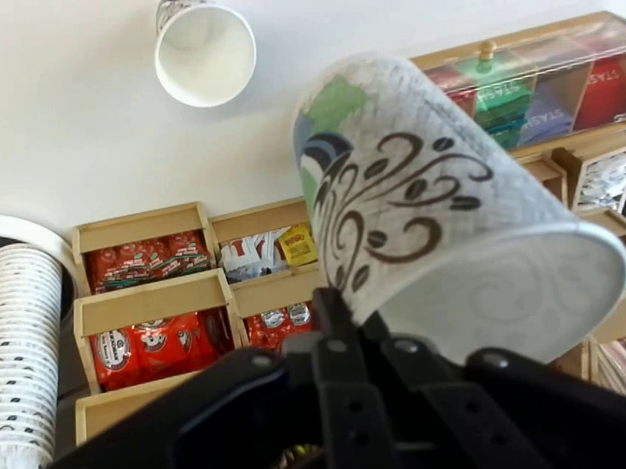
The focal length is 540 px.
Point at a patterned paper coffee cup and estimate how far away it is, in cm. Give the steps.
Pixel: (391, 161)
Edge pixels: (357, 324), (504, 150)
Size in pixels = sqrt((504 - 357)**2 + (324 - 150)**2) = 228 px
Real size ~ 6.4 cm
Depth = focal length * real size / size in pixels = 540 * 6.4 / 228 = 15.2 cm
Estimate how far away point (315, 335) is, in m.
0.137
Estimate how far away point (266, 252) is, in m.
0.683
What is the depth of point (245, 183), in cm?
69.3
